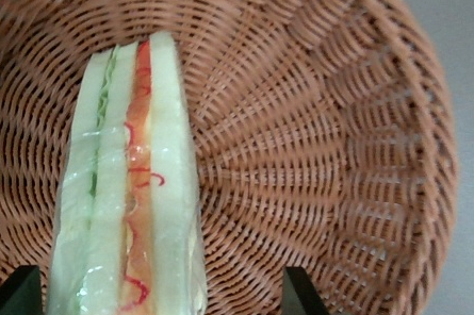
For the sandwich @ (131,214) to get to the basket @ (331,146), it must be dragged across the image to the right.
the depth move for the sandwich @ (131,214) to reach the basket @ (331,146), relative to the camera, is farther
